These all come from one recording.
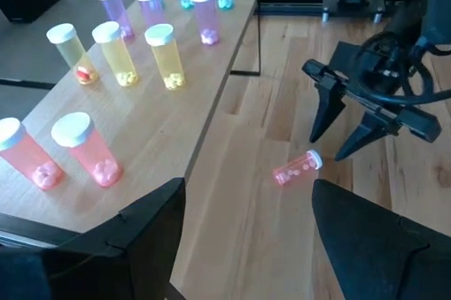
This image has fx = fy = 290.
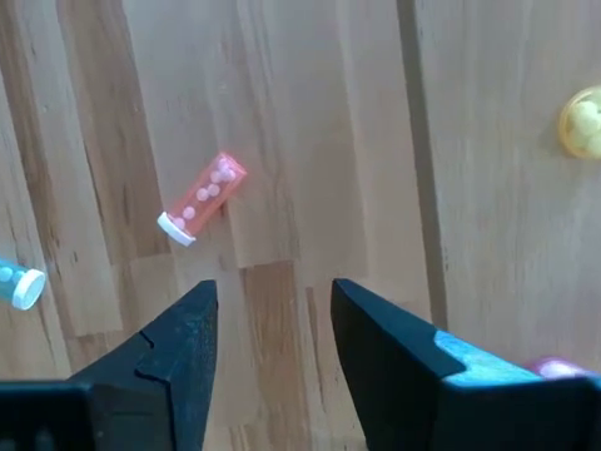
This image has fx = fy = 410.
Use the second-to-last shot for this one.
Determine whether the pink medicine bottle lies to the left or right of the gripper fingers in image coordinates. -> right
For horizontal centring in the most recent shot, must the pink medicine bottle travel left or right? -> right
